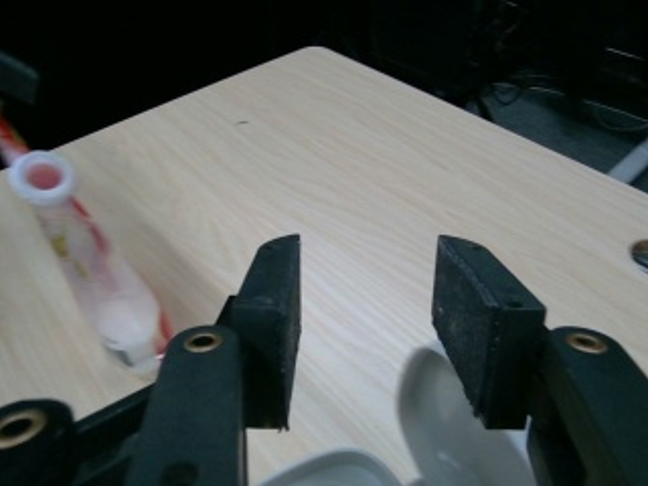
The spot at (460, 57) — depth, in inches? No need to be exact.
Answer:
60
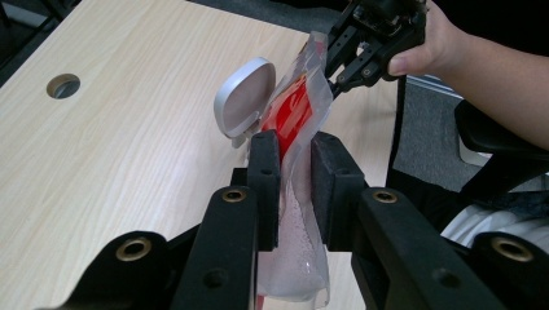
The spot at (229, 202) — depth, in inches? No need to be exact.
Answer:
3
